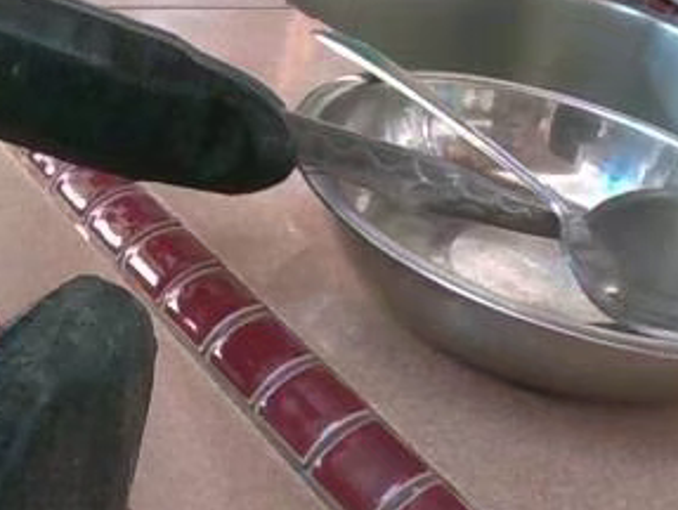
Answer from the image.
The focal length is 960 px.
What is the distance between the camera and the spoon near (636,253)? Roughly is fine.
0.25 meters

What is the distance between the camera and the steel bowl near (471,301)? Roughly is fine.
0.20 meters

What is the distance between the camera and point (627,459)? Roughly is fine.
0.20 meters

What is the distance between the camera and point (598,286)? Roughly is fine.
0.24 meters

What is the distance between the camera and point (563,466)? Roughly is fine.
0.20 meters

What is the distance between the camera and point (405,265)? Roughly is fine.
0.21 meters

